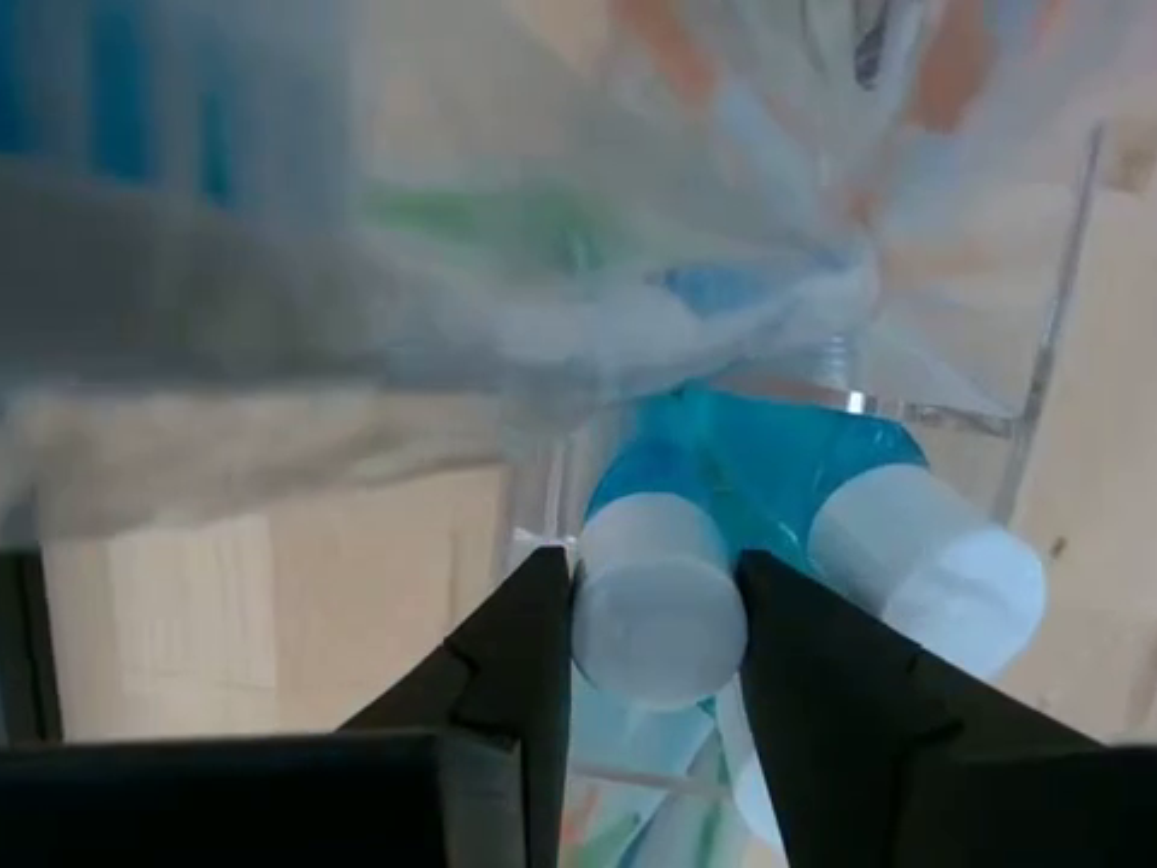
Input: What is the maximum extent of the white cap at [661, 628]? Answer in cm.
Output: 2.7 cm
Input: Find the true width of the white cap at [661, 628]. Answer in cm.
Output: 1.9 cm
